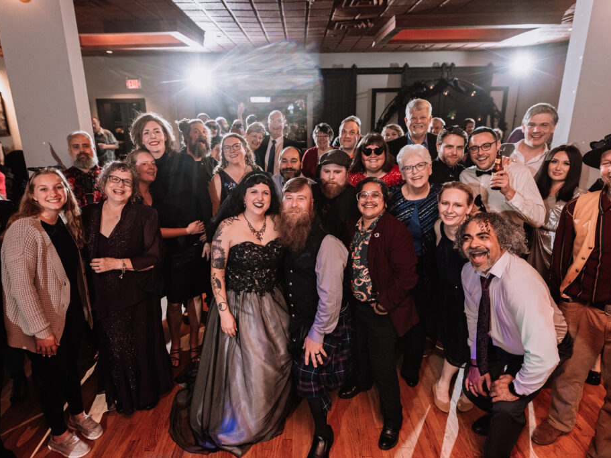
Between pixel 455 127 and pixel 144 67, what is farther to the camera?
pixel 144 67

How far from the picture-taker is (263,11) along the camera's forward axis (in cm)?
577

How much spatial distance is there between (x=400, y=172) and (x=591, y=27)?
244 centimetres

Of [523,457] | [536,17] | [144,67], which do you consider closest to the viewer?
[523,457]

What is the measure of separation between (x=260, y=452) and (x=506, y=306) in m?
1.76

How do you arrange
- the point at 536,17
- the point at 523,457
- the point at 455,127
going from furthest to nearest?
1. the point at 536,17
2. the point at 455,127
3. the point at 523,457

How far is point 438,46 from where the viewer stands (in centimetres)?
936

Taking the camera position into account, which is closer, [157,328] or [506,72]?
[157,328]

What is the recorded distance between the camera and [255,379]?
7.38ft

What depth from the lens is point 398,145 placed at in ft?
13.3

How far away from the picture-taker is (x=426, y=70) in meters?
10.2

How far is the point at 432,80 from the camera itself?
1017 centimetres

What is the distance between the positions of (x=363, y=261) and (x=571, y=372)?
1.50m

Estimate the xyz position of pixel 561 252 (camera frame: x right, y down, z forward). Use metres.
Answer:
(1.60, 0.15, 2.25)

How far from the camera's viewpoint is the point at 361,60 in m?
10.2

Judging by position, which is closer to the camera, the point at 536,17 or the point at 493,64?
the point at 536,17

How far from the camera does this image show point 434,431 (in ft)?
8.11

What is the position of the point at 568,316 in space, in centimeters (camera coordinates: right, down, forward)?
(163, 54, 223)

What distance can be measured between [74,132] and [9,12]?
138 centimetres

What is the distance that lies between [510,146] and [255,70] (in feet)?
27.0

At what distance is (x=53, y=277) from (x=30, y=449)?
125cm

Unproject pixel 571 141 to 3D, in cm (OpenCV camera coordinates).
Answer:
(266, -88, 361)

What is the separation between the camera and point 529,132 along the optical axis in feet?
10.6
